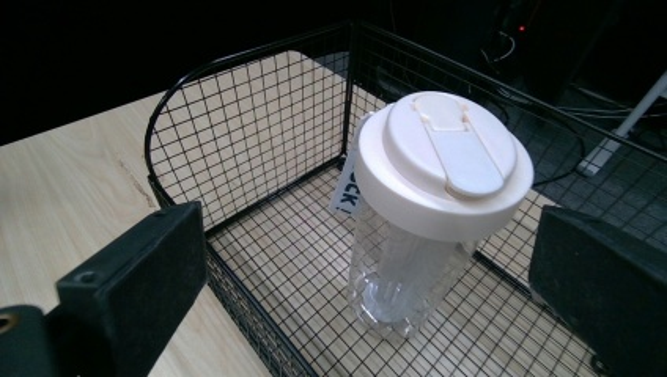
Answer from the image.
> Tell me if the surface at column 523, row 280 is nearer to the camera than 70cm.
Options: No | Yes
Yes
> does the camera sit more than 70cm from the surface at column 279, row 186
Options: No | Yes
No
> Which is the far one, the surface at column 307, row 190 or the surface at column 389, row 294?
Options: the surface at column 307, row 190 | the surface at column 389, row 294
the surface at column 307, row 190
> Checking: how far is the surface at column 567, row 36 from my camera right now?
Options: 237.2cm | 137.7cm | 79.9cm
137.7cm
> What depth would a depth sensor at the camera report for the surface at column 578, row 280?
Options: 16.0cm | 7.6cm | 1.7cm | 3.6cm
7.6cm
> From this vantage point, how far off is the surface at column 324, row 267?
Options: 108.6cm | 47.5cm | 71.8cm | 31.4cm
31.4cm
